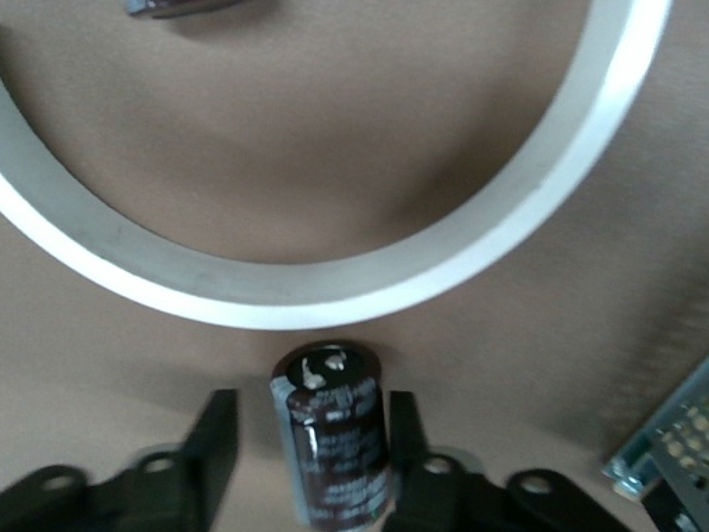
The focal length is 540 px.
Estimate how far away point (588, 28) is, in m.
0.12
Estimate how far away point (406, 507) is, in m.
0.10
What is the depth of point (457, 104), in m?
0.14
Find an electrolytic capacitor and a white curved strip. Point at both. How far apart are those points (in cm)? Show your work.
Electrolytic capacitor: at (332, 453), depth: about 14.0 cm
White curved strip: at (311, 293), depth: about 13.6 cm
Difference across the image: about 4.2 cm
Depth difference = 14.0 - 13.6 = 0.4 cm
Distance = sqrt(difference across the image^2 + depth difference^2) = sqrt(4.2^2 + 0.4^2) = 4.2 cm
